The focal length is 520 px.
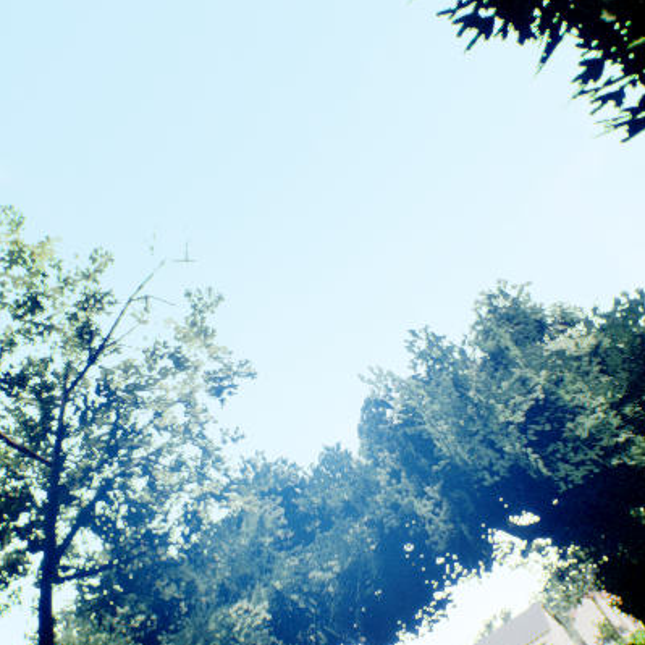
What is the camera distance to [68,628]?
35.7 m

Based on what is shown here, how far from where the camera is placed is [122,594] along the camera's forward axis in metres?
36.5

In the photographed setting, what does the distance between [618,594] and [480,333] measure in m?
31.3

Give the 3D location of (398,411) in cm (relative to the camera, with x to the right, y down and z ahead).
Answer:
(558, 667, 3714)

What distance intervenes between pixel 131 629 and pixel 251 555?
9875 millimetres

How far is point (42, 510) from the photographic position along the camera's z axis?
15.6 meters

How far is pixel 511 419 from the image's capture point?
82.2 ft

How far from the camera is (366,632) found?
4136 centimetres

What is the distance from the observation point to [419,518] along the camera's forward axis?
95.7 feet

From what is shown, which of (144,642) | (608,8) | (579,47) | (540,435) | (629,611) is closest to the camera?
(608,8)

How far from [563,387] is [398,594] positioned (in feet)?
86.7

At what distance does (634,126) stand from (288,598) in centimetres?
3594

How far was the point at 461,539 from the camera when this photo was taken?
29.0m

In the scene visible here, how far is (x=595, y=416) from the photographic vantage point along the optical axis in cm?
2486

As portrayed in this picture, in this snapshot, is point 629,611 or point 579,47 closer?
point 579,47

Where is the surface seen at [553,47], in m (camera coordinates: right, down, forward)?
(4.42, -5.12, 10.65)

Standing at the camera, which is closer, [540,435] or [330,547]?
[540,435]

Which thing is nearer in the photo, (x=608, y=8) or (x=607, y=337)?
(x=608, y=8)

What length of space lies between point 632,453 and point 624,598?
112 feet

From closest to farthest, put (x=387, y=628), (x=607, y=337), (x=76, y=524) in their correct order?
(x=76, y=524) < (x=607, y=337) < (x=387, y=628)

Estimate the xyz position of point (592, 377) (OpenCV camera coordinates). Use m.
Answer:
(14.94, 3.17, 28.08)

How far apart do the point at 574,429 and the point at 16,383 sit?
24.4m

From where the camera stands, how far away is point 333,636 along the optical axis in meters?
40.8
